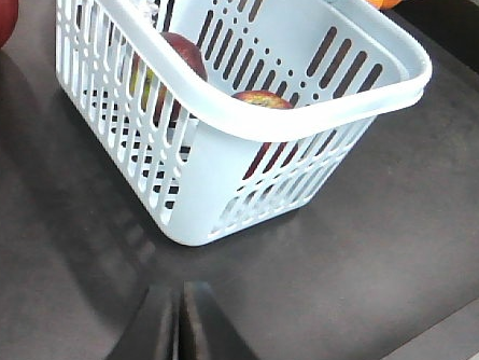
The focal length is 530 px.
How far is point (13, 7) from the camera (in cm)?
46.4
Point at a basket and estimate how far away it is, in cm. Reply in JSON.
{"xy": [278, 25], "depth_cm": 45.3}
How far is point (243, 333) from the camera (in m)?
0.36
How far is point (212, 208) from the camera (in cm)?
35.1
